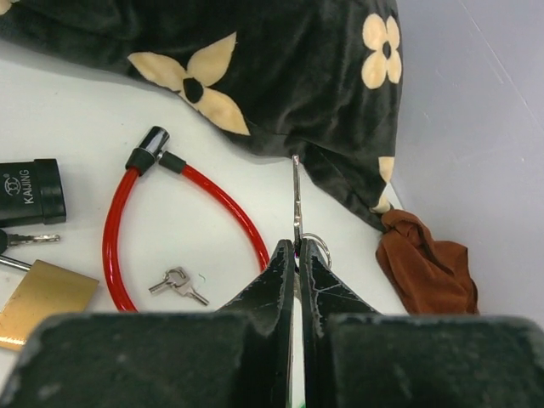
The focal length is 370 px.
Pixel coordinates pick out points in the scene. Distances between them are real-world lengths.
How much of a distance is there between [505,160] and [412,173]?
15.7 centimetres

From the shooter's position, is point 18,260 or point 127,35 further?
point 127,35

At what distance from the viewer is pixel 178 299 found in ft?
1.20

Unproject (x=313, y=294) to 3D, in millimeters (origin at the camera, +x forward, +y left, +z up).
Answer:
(90, -10, -22)

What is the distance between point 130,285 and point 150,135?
0.16 m

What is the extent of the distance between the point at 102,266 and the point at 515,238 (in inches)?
21.62

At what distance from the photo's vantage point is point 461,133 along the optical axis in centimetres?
57.1

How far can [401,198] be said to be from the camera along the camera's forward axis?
2.191 ft

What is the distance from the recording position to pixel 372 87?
1.521 ft

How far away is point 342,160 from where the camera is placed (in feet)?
1.69

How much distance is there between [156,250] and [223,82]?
210 millimetres

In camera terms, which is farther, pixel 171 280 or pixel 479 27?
pixel 479 27

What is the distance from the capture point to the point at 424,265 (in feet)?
1.73

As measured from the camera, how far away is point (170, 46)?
16.47 inches

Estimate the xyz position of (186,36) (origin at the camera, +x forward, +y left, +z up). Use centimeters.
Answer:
(40.7, 9.2, 18.1)

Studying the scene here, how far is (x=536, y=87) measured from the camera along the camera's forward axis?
48.1cm

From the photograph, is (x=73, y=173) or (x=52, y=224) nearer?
(x=52, y=224)

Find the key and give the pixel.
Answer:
(296, 197)
